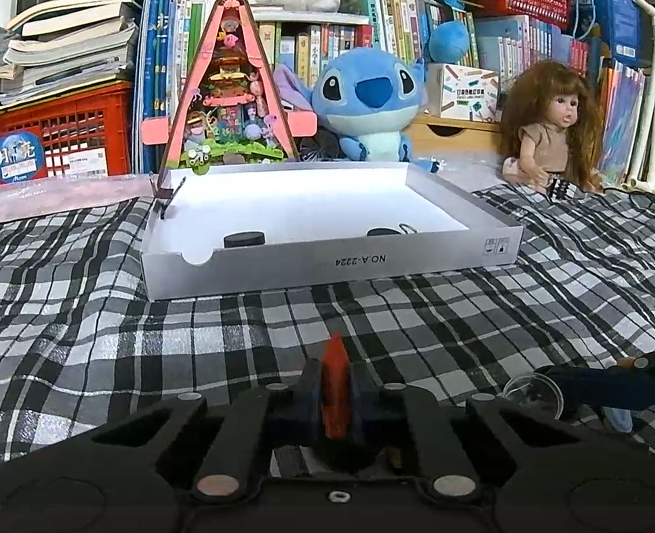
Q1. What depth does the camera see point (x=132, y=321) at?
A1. Point (x=132, y=321) sits about 219 mm away.

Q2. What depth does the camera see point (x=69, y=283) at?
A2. Point (x=69, y=283) sits about 255 mm away.

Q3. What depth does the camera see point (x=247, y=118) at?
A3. Point (x=247, y=118) sits about 474 mm away.

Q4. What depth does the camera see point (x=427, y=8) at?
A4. Point (x=427, y=8) sits about 591 mm away.

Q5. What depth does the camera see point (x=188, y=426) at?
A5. Point (x=188, y=426) sits about 78 mm away.

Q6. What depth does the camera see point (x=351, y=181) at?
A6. Point (x=351, y=181) sits about 485 mm away.

